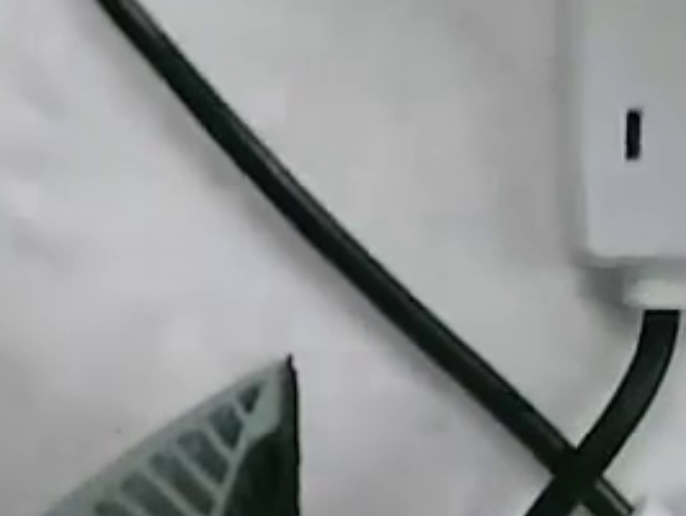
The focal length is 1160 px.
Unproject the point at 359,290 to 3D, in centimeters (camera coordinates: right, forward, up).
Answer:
(0.3, 17.9, -0.5)

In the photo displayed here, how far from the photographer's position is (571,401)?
0.180 m

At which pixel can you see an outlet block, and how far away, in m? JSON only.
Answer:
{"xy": [682, 83], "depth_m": 0.159}

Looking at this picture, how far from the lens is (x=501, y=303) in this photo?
178 mm

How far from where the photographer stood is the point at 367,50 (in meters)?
0.172

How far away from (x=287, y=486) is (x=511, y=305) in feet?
0.224

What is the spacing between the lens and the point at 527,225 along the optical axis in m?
0.174

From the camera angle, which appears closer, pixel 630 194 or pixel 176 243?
pixel 630 194

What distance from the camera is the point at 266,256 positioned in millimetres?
182

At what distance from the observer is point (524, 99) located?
0.556ft

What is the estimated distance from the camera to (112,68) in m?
0.178

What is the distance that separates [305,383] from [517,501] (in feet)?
0.125

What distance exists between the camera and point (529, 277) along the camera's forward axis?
17.6cm

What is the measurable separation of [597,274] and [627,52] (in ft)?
0.114

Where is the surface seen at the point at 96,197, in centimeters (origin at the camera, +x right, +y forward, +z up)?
(-3.9, 18.4, 1.0)

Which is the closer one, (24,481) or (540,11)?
(540,11)

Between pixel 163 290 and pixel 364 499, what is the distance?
4.6cm

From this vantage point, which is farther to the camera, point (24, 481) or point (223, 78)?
point (24, 481)
